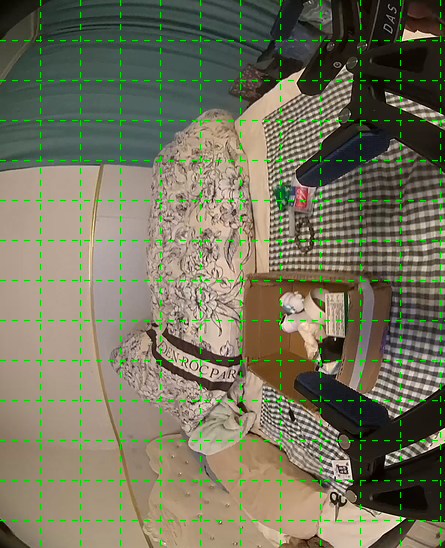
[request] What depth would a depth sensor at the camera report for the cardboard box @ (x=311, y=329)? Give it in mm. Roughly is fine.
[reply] 453 mm
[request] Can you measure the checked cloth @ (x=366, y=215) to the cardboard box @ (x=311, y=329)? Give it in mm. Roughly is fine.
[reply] 266 mm
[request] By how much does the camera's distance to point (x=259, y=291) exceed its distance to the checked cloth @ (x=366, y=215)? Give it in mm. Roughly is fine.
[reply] 150 mm
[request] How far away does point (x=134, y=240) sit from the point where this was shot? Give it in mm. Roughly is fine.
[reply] 1271 mm
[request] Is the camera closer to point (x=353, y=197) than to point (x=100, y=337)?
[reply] Yes
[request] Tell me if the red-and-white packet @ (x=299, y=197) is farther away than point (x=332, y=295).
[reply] Yes
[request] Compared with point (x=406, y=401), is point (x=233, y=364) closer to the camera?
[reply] No
